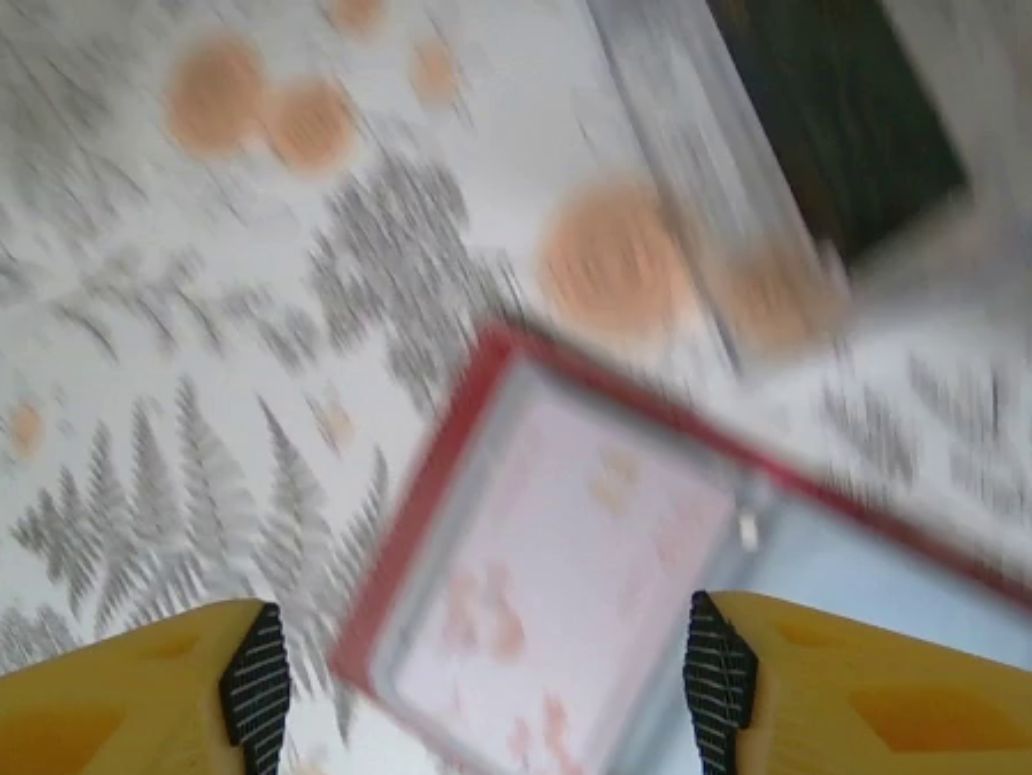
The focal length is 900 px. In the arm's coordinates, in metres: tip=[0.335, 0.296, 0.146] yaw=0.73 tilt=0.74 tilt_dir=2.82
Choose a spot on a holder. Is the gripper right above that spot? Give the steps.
Holder: at (653, 594)
Spot straight below the gripper: (707, 536)
Offset right in the picture ≈ -0.013 m
Offset up in the picture ≈ -0.013 m
Picture right, in the arm's axes = (cos(yaw), sin(yaw)) = (cos(0.73), sin(0.73)) = (0.745, 0.667)
Picture up, in the arm's axes = (-sin(yaw), cos(yaw)) = (-0.667, 0.745)
Move = offset right × picture right + offset up × picture up = -0.013 × (0.745, 0.667) + (-0.013) × (-0.667, 0.745) = (-0.001, -0.018) m
Goal = tip + move = (0.335, 0.296) + (-0.001, -0.018) = (0.334, 0.278) m
Length of the move = √((-0.001)² + (-0.018)²) = 0.018 m
Lined up (within 0.02 m)? 0.018 < 0.02, so yes
